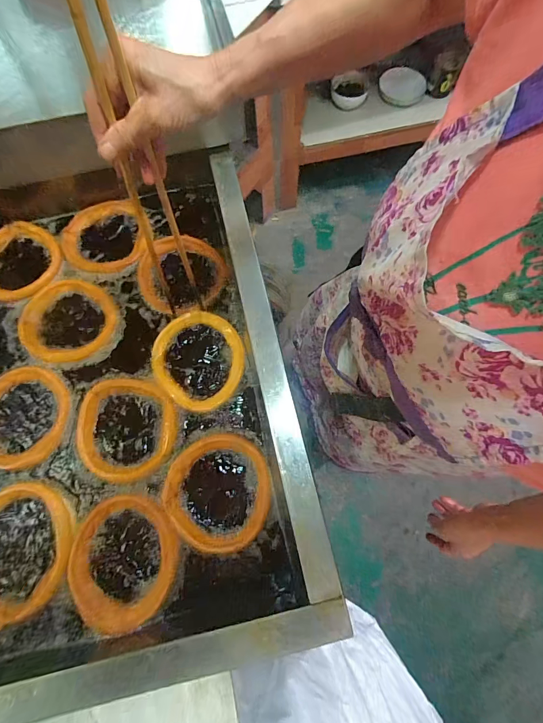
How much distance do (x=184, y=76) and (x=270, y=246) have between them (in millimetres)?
1257

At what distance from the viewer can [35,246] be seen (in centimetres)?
67.7

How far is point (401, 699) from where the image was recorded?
2.205 feet

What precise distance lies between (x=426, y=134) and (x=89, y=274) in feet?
4.535

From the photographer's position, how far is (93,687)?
396 millimetres

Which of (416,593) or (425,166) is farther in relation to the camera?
(416,593)

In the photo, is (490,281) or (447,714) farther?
(447,714)

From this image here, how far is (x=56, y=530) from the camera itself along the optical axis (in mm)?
527

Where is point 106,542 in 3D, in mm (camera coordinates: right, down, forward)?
(-252, 274, 523)

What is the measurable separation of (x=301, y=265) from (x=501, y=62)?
4.406ft

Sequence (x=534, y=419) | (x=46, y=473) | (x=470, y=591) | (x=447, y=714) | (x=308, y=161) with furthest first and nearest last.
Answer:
(x=308, y=161), (x=470, y=591), (x=447, y=714), (x=46, y=473), (x=534, y=419)

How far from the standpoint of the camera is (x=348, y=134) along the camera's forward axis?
1284 mm

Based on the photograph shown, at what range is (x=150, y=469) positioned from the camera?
544 mm

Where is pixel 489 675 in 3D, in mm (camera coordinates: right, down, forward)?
(684, 986, 1112)

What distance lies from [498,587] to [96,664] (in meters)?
1.344

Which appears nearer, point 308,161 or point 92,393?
point 92,393

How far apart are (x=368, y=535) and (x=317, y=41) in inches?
51.29

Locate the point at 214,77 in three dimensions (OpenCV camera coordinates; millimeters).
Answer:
(-46, -231, 274)

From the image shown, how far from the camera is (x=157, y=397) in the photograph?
578mm

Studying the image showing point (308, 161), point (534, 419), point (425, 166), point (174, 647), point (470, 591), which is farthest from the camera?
point (308, 161)

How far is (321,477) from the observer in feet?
4.034

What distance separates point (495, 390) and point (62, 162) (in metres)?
0.710

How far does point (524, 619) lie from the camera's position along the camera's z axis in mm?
1173
